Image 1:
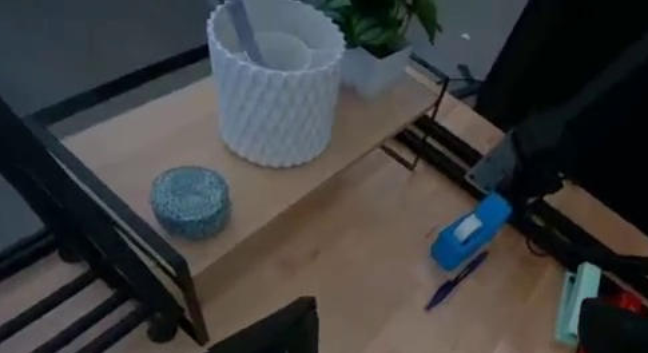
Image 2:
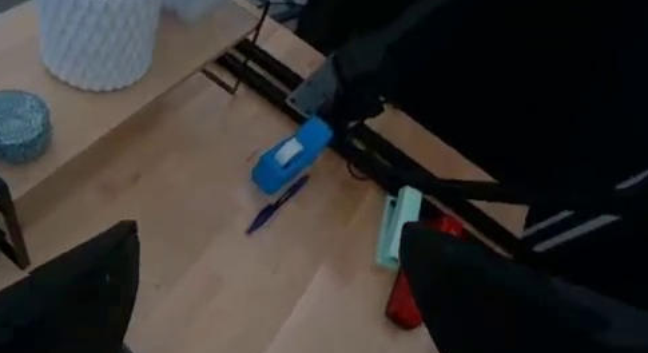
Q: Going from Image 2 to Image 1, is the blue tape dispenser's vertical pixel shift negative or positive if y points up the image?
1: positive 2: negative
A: 2
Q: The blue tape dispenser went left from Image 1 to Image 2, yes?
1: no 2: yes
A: 2
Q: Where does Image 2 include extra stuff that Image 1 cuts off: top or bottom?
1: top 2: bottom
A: 2
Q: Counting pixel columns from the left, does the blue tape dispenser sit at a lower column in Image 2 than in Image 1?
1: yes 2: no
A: 1
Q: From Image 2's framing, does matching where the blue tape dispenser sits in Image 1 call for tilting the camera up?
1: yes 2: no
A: 1
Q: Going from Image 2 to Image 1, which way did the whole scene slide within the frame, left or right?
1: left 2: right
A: 2
